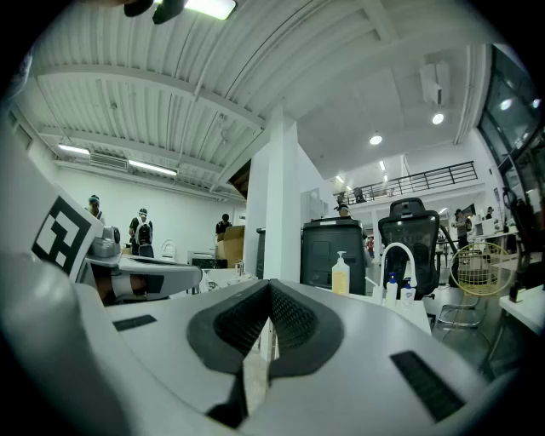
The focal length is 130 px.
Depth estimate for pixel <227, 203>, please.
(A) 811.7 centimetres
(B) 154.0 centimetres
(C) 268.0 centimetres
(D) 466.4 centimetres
(D) 466.4 centimetres
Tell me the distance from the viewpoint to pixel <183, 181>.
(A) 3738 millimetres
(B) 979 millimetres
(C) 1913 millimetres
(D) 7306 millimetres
(A) 3738 millimetres
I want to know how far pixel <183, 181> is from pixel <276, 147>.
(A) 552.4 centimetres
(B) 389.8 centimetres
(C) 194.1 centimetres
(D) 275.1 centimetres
(B) 389.8 centimetres
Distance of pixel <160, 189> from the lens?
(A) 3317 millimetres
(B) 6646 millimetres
(A) 3317 millimetres
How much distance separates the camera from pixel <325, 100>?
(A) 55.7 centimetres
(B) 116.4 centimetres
(B) 116.4 centimetres
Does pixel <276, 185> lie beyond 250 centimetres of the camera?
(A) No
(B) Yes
(A) No
